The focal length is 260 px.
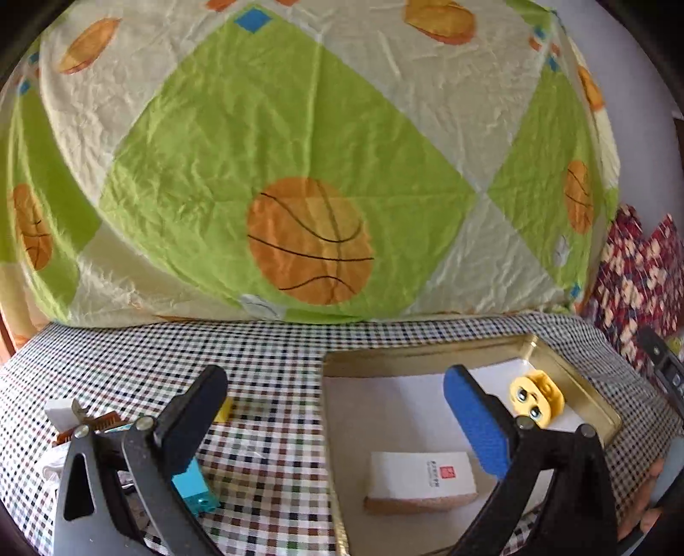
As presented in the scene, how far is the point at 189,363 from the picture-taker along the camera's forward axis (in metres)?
0.281

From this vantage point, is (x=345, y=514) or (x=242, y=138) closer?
(x=345, y=514)

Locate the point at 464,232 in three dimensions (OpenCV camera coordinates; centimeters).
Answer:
(18.3, -8.4, 32.9)

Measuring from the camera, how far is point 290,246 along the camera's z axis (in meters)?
0.300

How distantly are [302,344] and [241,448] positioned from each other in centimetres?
16.8

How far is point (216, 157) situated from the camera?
0.245m

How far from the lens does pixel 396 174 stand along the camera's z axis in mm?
287

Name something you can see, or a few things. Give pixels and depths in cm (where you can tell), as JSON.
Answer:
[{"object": "small yellow cube", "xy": [225, 409]}, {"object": "gold tray", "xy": [569, 385]}, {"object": "yellow face block", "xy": [537, 398], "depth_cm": 17.9}, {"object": "checked tabletop", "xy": [274, 355], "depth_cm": 31.1}, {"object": "white box", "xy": [421, 475], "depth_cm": 13.7}, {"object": "teal block", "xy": [195, 488], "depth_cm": 11.6}]

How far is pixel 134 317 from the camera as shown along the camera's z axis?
32.4cm

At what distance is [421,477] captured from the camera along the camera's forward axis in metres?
0.135

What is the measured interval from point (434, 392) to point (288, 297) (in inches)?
8.18

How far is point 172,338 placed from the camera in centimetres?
32.1

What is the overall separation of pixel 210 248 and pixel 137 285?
14.8cm

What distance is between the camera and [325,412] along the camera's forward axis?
17.6cm

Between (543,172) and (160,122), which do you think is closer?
(160,122)

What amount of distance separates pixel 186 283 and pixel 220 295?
0.175ft

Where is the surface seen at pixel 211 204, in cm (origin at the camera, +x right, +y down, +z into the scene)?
(-14.1, -10.1, 26.7)

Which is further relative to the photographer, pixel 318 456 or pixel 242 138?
pixel 242 138
